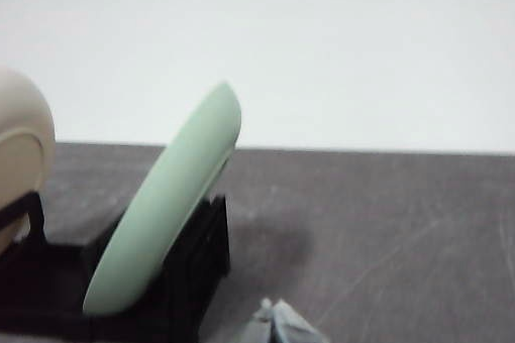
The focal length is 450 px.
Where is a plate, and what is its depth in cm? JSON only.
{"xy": [190, 163], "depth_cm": 26.6}
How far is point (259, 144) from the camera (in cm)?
79.0
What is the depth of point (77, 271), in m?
0.425
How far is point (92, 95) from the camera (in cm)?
78.9
